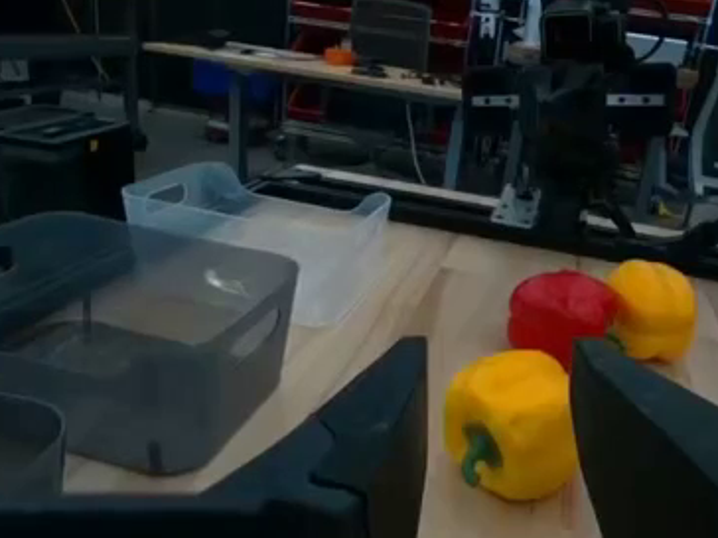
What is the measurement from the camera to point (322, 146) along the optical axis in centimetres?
359.2

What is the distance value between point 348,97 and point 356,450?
3.568 meters

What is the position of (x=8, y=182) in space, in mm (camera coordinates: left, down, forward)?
(1116, -281, 2226)

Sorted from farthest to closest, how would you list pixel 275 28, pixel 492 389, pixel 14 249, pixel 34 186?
pixel 275 28 > pixel 34 186 > pixel 14 249 > pixel 492 389

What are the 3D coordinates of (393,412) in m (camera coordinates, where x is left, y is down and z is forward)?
(-0.004, 0.017, 0.077)

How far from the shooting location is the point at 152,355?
332 millimetres

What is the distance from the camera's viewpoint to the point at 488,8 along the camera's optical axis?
256.6cm

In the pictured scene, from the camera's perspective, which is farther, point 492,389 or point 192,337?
point 192,337

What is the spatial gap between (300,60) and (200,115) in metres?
1.007

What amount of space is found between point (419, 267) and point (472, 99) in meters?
0.178

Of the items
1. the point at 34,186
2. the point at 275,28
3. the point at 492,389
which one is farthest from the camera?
the point at 275,28

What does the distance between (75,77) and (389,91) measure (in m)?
1.973

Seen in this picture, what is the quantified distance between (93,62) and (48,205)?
5.787 ft

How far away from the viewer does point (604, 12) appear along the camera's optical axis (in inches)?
21.26

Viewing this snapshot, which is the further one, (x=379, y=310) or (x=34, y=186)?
(x=34, y=186)

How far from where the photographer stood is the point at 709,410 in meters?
0.073

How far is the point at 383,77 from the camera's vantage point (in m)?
2.856

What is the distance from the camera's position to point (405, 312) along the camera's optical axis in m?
0.560

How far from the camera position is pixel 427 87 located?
2.747m

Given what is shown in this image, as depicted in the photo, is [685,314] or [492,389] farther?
[685,314]

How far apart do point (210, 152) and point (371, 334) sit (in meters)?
3.294

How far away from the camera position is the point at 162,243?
464mm

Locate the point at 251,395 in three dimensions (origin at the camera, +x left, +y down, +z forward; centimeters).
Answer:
(6.3, 7.6, 40.0)
